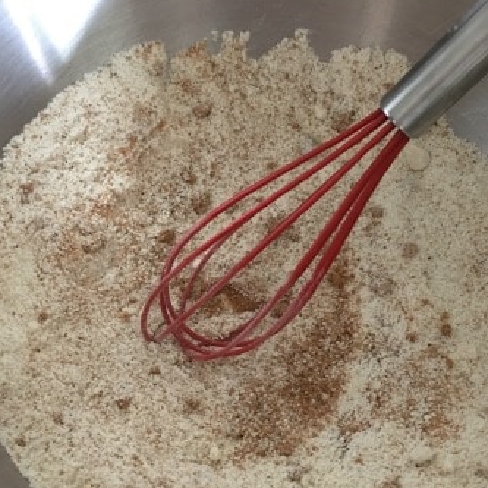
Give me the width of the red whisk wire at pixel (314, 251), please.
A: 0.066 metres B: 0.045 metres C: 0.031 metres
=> B
